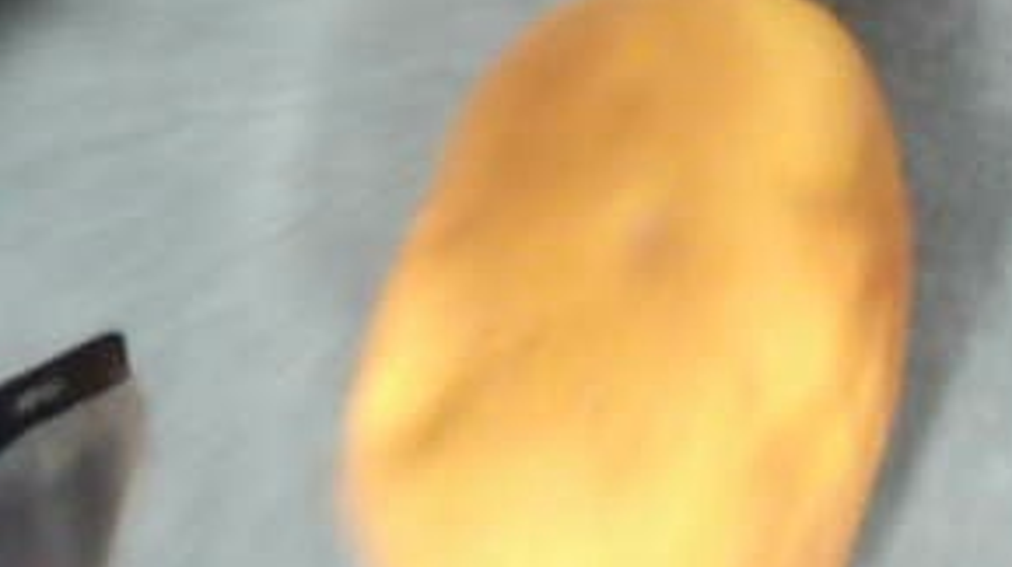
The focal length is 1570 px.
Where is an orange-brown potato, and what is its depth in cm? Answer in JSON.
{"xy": [625, 390], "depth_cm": 15.8}
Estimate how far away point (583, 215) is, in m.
0.165
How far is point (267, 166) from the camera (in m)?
0.234
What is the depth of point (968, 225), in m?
0.217
